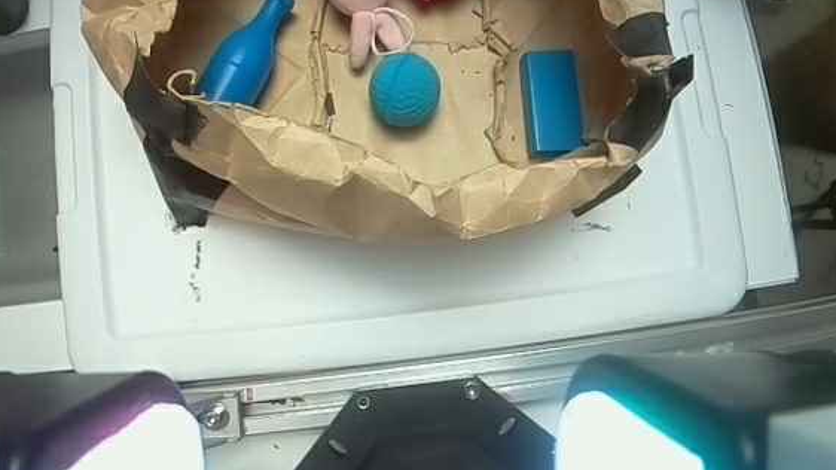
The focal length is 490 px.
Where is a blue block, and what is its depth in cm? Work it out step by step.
Location: (548, 72)
Endpoints: (525, 106), (578, 100)
Apparent span = sqrt((578 - 525)^2 + (106 - 100)^2) = 53 px
True span: about 3.2 cm
Distance from the camera = focal length * true span / apparent span = 490 * 3.2 / 53 = 29.6 cm
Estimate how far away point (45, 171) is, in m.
0.30
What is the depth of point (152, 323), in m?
0.29
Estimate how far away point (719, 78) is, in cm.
30.5
